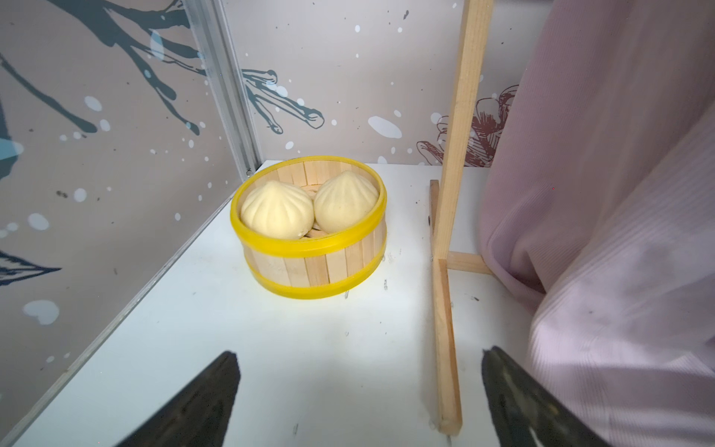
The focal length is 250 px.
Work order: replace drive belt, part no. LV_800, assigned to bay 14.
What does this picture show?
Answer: A round wooden basket with yellow rims holding pale buns sits on a white surface, beside a wooden stand and a draped pinkish-purple cloth.
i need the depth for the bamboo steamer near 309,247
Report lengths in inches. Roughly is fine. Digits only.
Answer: 8
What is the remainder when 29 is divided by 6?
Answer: The remainder is 5.
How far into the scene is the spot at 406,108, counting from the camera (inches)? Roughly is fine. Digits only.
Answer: 17
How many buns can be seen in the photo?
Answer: There are two buns.
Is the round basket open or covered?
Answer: Open, with no lid
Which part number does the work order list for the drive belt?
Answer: LV_800
